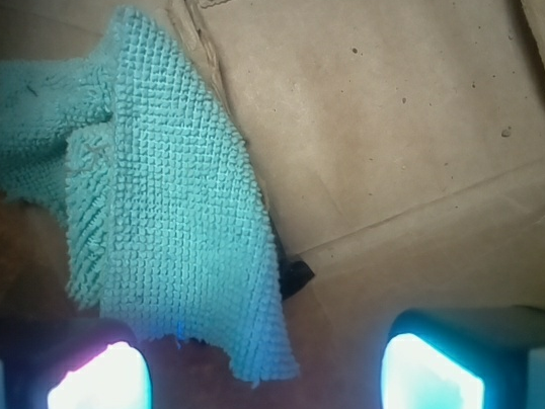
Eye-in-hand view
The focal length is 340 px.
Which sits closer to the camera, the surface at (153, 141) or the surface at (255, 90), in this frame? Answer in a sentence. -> That's the surface at (153, 141).
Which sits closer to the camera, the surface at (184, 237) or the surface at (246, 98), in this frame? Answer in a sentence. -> That's the surface at (184, 237).
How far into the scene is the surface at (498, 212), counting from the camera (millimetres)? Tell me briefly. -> About 123 millimeters from the camera.
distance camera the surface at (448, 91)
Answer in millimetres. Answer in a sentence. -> It's 125 millimeters away.
